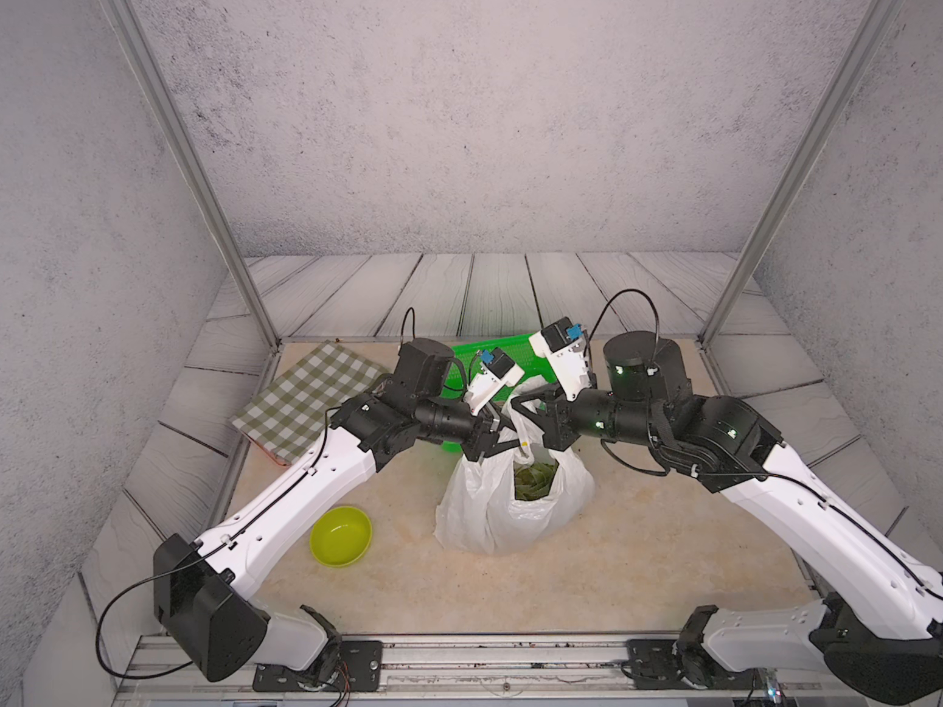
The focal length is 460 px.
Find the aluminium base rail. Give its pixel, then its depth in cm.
(593, 666), 76.0 cm
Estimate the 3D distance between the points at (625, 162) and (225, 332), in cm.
93.7
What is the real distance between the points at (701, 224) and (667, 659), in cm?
86.2
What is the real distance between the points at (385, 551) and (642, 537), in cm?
49.6
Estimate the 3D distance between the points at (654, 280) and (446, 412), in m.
0.79
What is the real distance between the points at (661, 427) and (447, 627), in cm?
56.4
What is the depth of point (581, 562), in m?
0.86
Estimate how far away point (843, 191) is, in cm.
82.2
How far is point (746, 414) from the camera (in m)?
0.44
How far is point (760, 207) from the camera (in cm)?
98.8
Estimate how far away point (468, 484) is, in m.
0.68
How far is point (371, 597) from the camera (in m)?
0.83
